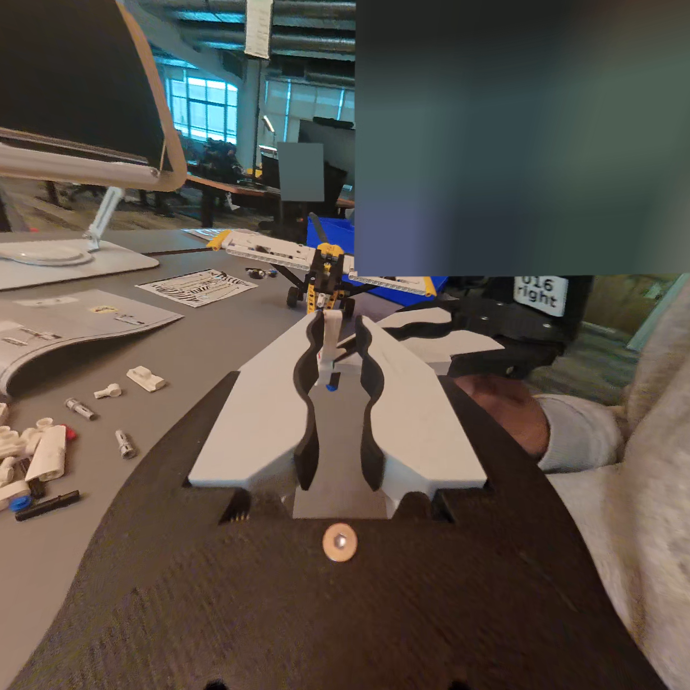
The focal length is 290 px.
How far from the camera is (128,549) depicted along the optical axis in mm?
52

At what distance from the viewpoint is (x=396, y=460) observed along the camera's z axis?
68mm

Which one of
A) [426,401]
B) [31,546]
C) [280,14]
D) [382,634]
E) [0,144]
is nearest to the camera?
[382,634]

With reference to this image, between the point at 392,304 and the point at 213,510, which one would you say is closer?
the point at 213,510

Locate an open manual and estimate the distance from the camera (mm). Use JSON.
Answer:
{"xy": [74, 328], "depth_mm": 264}

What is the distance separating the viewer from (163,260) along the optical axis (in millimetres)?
514

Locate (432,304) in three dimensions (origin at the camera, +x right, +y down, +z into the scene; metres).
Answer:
(0.068, -0.031, 0.225)

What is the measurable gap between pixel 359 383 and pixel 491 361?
16.9 cm

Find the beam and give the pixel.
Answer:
(328, 347)

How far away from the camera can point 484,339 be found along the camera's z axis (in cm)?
18.2

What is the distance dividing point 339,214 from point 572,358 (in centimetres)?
363.8

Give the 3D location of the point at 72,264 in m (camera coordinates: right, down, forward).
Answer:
(-0.387, -0.115, 0.411)

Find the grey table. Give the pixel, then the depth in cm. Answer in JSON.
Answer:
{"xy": [209, 347], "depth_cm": 31.5}

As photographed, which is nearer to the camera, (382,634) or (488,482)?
(382,634)

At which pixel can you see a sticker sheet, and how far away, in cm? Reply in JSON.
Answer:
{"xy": [198, 287], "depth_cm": 44.4}

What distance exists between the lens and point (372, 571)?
4.7cm

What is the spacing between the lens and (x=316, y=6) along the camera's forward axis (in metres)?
3.754

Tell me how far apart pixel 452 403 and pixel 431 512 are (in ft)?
0.107

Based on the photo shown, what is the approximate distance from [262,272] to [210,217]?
2.264m

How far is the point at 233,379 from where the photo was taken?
92mm

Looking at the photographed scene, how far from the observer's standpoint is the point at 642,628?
129mm
